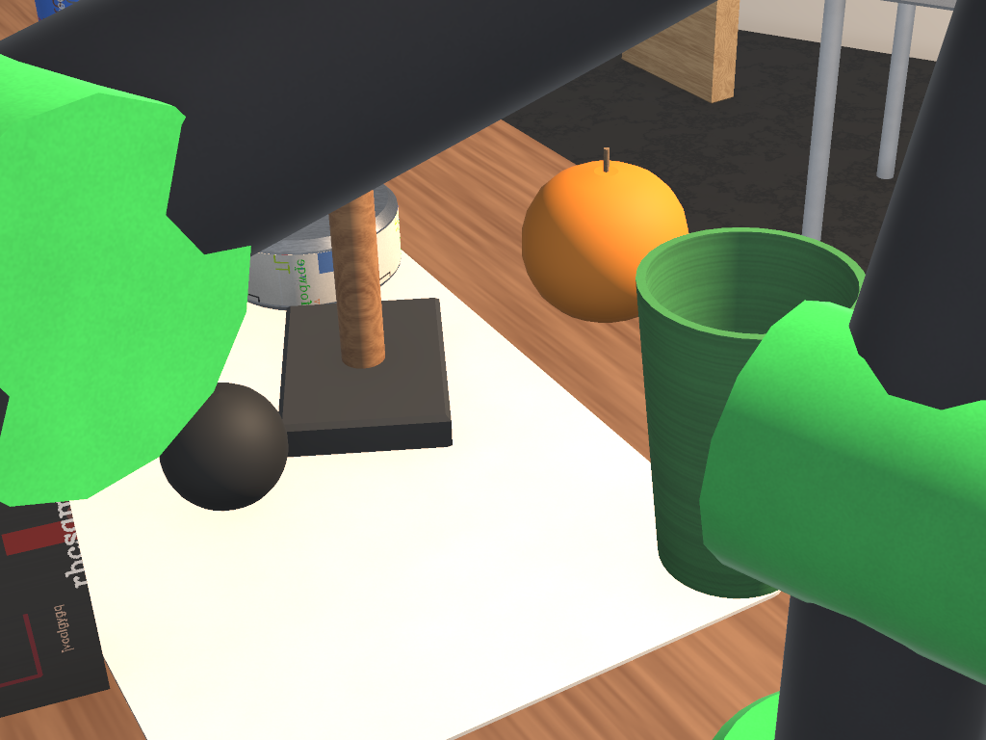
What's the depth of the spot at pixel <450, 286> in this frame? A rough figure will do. It's roughly 677 mm from the lens.
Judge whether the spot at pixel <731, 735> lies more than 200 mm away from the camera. Yes
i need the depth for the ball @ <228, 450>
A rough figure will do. Looks like 510 mm.
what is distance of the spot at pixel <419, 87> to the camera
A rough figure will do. Approximately 242 mm.
